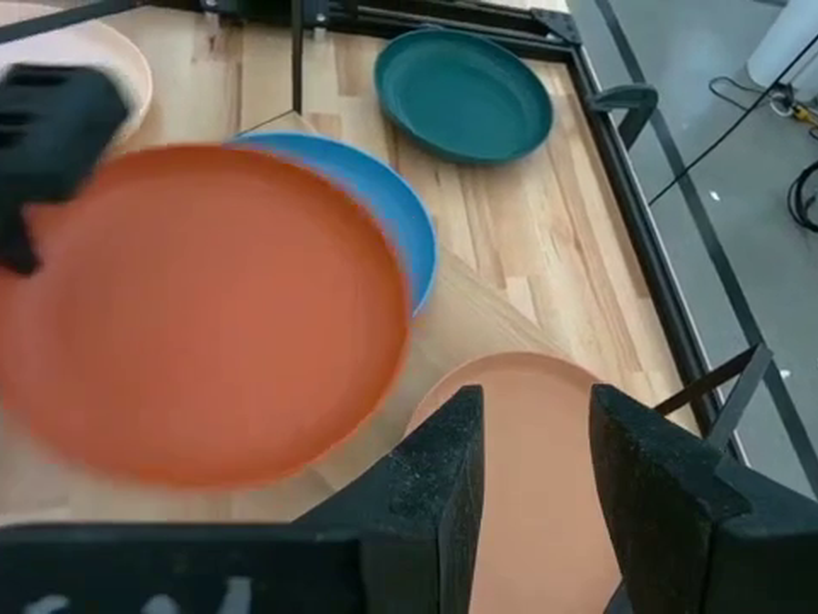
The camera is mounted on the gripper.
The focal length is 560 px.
If this photo were printed as a transparency, would the orange plate at 196,341 appear on the left or right when viewed face-down? right
Moving the tan plate at 546,565 away from the photo's centre by pulling: which side is the puller on, right or left? right
Should the camera swing left or right to carry the tan plate at 546,565 away from the centre of the view? left
